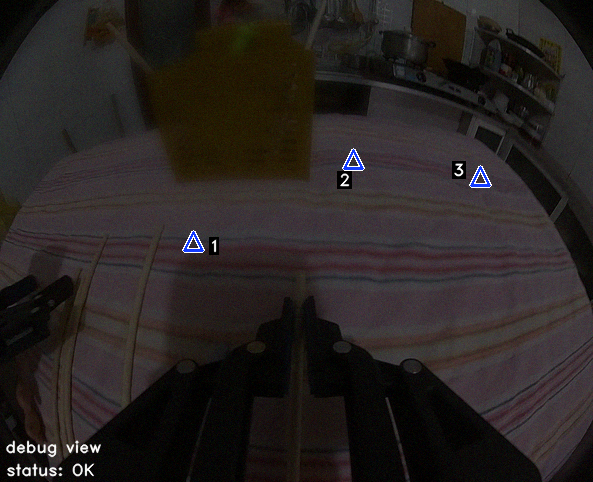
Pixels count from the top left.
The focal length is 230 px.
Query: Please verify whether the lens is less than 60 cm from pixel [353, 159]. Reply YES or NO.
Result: YES.
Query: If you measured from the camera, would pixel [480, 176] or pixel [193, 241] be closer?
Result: Pixel [193, 241].
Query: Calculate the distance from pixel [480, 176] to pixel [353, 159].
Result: About 20.6 cm.
